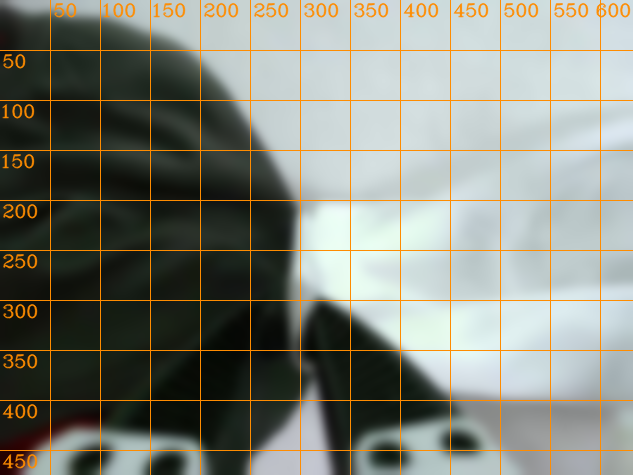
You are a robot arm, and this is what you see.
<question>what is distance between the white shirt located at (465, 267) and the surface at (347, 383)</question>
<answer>About 10.2 centimetres apart.</answer>
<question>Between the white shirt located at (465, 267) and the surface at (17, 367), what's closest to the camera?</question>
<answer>The surface at (17, 367) is closest.</answer>
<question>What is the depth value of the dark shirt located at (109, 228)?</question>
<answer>The dark shirt located at (109, 228) sits about 14.5 centimetres away.</answer>
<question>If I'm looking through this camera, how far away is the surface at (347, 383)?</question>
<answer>Maybe 9.4 centimetres.</answer>
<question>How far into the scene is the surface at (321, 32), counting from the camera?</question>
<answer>Maybe 19.6 centimetres.</answer>
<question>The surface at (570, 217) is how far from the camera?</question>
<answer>Somewhere near 18.3 centimetres.</answer>
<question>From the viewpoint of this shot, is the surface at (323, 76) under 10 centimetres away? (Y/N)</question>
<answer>N</answer>
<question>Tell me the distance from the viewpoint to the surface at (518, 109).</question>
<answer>19.5 centimetres or so.</answer>
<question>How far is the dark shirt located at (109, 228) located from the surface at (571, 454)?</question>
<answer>Roughly 20.9 centimetres.</answer>
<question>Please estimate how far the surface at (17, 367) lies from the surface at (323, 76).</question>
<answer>Estimated: 15.7 centimetres.</answer>
